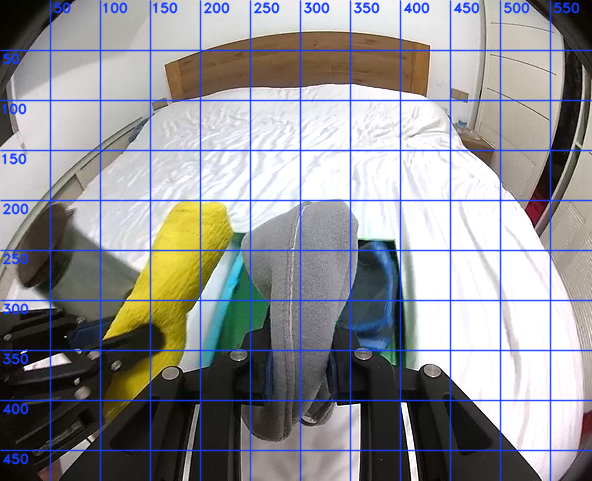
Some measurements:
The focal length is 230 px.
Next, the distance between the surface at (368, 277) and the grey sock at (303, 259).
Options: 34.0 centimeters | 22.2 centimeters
22.2 centimeters
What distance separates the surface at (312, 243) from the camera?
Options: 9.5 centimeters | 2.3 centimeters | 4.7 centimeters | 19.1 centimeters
9.5 centimeters
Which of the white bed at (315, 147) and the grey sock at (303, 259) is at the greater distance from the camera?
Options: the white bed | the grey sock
the white bed
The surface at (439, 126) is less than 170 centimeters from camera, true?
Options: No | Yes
Yes
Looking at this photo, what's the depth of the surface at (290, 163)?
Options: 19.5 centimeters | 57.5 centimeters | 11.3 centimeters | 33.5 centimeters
57.5 centimeters
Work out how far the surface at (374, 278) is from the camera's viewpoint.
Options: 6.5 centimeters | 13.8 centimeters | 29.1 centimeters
29.1 centimeters
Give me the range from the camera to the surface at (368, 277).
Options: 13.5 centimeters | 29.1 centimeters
29.1 centimeters
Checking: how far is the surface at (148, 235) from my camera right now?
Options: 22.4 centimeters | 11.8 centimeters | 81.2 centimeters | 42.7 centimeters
42.7 centimeters
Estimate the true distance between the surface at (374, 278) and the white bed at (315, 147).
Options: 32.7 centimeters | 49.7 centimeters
49.7 centimeters
